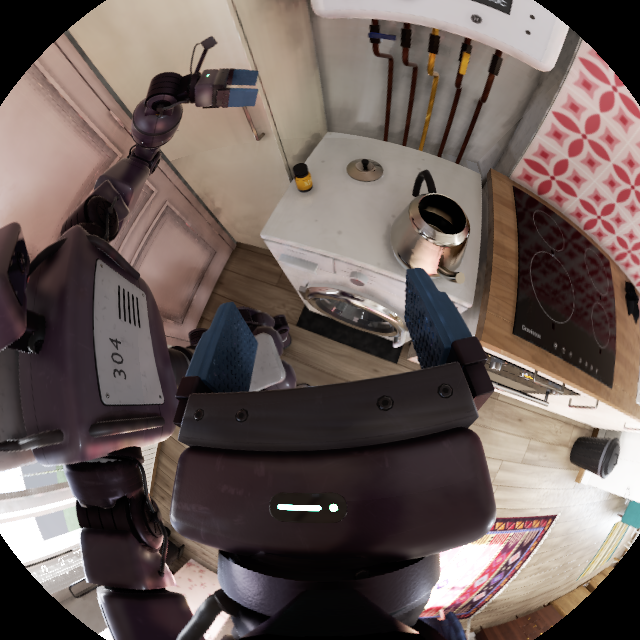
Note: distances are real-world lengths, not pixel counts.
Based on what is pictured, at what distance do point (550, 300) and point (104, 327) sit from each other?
904mm

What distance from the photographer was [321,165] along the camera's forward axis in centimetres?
63.5

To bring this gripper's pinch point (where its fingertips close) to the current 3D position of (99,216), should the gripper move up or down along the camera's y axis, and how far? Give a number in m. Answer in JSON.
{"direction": "up", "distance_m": 0.174}

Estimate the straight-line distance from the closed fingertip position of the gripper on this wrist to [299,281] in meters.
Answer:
0.785

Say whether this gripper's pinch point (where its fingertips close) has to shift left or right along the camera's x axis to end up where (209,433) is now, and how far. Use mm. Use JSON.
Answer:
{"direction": "left", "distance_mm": 37}

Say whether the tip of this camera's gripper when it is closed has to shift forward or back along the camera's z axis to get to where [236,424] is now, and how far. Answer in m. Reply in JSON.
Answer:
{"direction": "back", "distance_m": 0.068}

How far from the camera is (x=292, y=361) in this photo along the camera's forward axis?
1373mm

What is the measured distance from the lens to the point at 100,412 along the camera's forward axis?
0.497ft

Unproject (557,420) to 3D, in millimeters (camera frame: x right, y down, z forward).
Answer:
(1859, 787, 998)

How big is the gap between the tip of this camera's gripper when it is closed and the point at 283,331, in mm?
1005

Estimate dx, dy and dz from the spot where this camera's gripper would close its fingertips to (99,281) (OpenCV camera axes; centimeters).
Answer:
(-29.5, -4.6, 7.5)

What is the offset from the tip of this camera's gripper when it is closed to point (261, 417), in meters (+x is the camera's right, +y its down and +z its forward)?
(-0.019, 0.035, -0.067)

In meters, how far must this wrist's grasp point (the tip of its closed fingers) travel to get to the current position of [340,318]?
0.964

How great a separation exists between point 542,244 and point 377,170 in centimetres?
55.5

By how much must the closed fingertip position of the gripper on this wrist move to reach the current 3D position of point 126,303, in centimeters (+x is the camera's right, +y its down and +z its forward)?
(-29.4, -1.9, 13.4)

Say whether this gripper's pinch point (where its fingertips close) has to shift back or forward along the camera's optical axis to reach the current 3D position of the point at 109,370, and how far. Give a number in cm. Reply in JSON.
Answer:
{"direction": "forward", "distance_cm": 5.7}

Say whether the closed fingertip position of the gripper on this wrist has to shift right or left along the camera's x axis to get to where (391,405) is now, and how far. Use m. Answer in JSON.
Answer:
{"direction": "right", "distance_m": 0.018}

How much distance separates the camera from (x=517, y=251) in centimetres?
44.3

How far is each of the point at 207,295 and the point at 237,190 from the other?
33.57 inches

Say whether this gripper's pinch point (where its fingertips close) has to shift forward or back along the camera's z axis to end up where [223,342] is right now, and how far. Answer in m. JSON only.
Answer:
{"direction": "back", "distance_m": 0.024}
